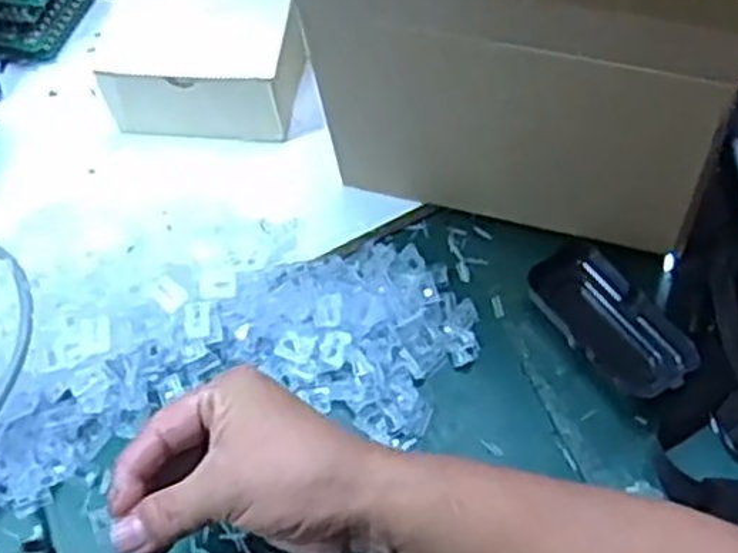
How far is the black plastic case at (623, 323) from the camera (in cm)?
55.6
